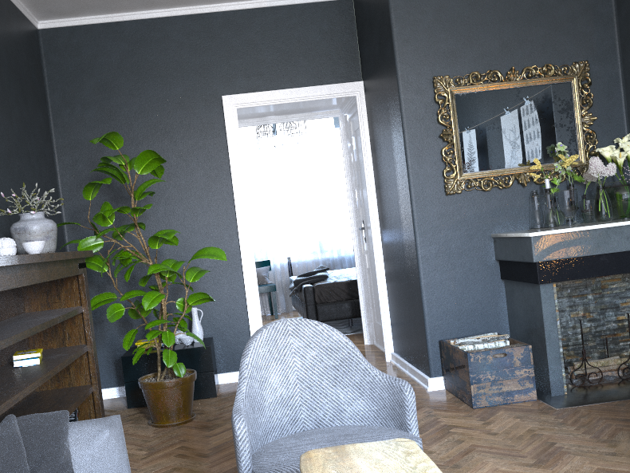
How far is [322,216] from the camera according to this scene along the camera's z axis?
10.3 meters

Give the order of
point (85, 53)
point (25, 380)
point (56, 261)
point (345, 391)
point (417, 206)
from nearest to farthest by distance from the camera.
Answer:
point (345, 391) → point (25, 380) → point (56, 261) → point (417, 206) → point (85, 53)

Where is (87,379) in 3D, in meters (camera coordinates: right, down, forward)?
(-1.36, 0.86, 4.16)

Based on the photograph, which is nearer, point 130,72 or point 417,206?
point 417,206

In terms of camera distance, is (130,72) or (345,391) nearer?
(345,391)

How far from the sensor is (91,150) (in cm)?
553

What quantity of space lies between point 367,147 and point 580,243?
209 centimetres

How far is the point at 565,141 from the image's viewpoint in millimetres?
4746

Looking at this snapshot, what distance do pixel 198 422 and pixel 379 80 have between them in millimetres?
2702

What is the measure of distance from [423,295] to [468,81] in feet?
4.67

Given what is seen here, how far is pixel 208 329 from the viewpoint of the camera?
5625mm

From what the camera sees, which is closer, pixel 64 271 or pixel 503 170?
pixel 64 271

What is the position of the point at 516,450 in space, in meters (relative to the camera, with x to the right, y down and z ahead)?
(0.94, 1.00, 3.31)

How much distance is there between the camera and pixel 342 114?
21.9 feet

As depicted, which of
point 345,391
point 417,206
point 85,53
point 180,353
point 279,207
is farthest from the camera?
point 279,207

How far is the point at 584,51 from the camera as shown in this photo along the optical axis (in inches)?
188

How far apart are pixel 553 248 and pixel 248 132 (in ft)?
22.0

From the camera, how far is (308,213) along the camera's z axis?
10.3m

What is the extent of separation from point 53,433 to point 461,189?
326cm

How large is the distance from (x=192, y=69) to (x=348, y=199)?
76.5 inches

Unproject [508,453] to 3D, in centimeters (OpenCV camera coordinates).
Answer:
(89, 100, 328)

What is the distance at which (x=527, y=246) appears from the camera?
4173 millimetres

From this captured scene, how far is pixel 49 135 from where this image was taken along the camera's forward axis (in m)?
5.41
